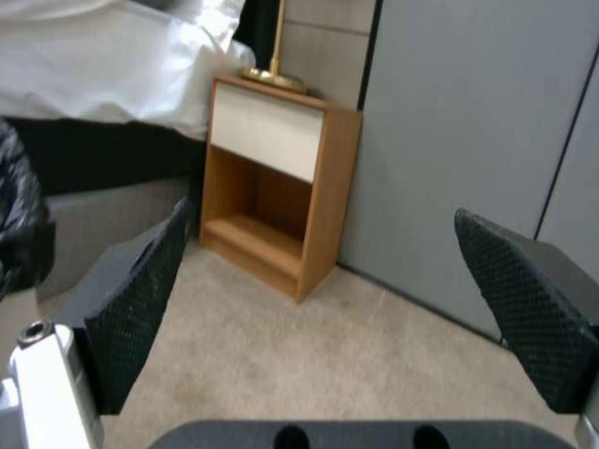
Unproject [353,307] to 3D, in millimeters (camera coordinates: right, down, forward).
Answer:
(155, 182, 897)

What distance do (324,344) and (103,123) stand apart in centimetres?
63.4

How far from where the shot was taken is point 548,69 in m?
0.753

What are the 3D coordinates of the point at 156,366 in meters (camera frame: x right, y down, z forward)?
(-0.269, 0.201, 0.577)

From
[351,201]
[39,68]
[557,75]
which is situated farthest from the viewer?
[351,201]

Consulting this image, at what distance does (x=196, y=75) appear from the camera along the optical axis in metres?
0.828

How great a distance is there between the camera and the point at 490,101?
2.685 ft

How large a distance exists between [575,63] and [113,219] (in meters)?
1.163

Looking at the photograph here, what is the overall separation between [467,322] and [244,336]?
0.671 metres

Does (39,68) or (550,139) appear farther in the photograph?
(550,139)

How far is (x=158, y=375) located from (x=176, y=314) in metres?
0.158

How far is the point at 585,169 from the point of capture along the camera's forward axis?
2.441 feet

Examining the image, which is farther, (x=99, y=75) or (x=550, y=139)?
(x=550, y=139)

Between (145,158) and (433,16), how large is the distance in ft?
2.748

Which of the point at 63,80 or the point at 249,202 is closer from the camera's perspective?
the point at 63,80

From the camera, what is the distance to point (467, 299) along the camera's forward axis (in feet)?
2.991

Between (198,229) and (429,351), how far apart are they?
30.00 inches

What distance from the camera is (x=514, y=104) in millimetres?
795

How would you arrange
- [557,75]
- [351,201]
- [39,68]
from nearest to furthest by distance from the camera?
1. [39,68]
2. [557,75]
3. [351,201]

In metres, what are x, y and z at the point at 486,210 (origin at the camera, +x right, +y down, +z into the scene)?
(0.534, -0.030, 0.874)

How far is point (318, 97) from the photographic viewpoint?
3.401 feet

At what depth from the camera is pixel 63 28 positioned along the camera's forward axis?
56.4 centimetres

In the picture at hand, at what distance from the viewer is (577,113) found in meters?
0.740
